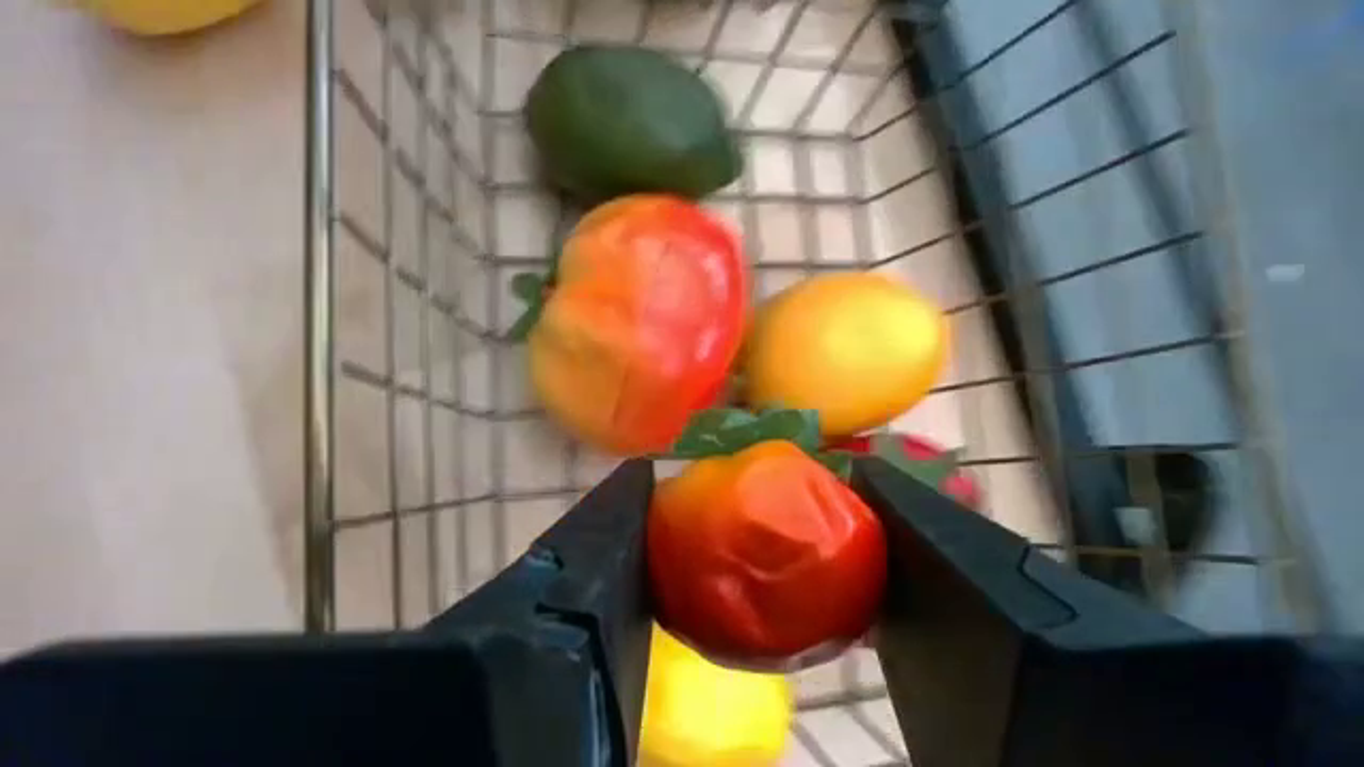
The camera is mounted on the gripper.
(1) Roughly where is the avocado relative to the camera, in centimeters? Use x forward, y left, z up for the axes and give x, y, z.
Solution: 22.4, 1.7, 8.4
